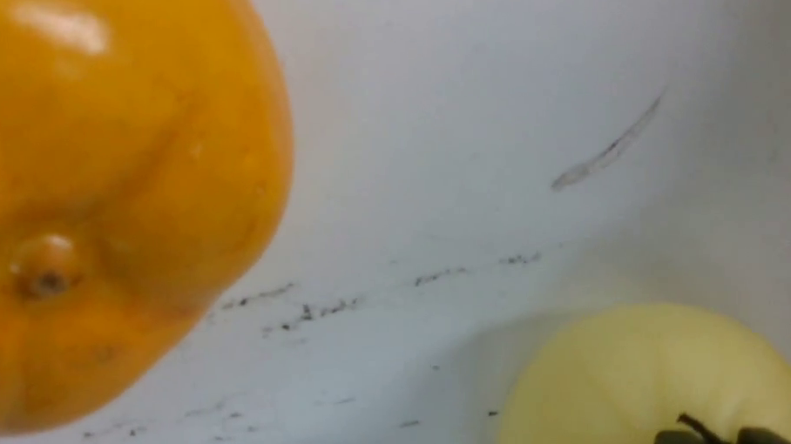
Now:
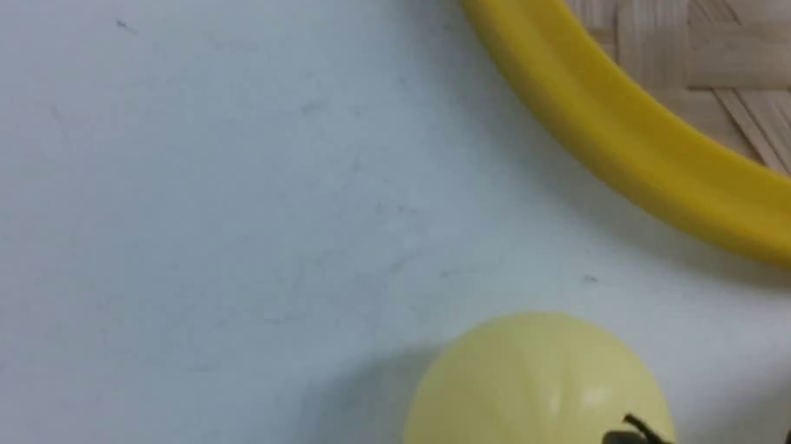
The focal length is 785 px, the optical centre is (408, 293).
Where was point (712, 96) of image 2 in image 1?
out of view
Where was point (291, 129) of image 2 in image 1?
out of view
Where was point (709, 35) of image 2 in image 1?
out of view
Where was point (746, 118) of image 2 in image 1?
out of view
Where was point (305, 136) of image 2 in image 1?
out of view
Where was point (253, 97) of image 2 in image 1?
out of view
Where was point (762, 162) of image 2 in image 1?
out of view
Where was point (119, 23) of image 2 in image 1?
out of view
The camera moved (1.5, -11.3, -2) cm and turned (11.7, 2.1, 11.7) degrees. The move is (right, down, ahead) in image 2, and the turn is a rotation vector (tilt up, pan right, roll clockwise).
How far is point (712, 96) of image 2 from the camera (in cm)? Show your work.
In image 1: out of view, so can't triangulate
Depth by eye ≈ 17.0 cm
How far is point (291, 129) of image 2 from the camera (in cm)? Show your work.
In image 1: out of view, so can't triangulate
Depth by eye ≈ 18.4 cm
